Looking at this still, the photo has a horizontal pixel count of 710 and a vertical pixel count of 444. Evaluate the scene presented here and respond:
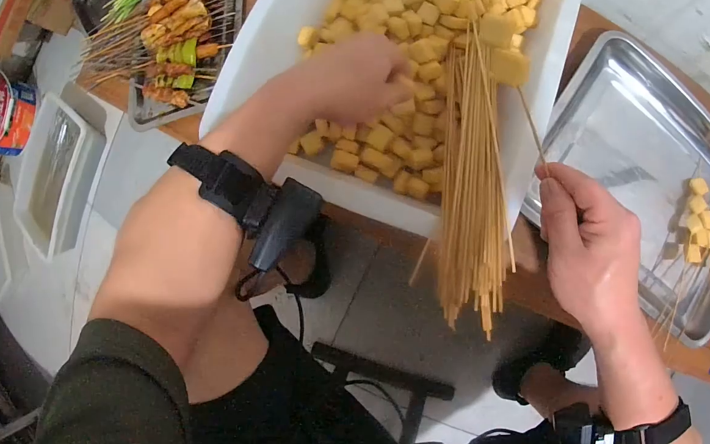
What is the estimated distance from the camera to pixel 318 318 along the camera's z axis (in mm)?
782

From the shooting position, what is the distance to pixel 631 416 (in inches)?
7.59

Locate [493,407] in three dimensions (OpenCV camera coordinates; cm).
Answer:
(29.0, 41.5, 71.9)

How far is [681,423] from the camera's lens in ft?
0.569

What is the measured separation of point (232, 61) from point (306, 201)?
192 millimetres

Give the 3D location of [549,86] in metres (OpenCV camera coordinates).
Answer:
(0.181, -0.134, 0.309)

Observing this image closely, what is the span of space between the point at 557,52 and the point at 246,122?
0.297 metres

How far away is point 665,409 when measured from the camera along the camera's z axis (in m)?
0.181

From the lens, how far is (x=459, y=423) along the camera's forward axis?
72.7 centimetres

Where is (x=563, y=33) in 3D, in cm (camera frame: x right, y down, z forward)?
(20.0, -19.5, 30.1)

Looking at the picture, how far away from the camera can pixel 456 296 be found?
28.9cm

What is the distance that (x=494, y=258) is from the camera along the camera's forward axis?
11.82 inches

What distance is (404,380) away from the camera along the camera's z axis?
73.2cm

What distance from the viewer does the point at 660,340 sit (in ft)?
1.112
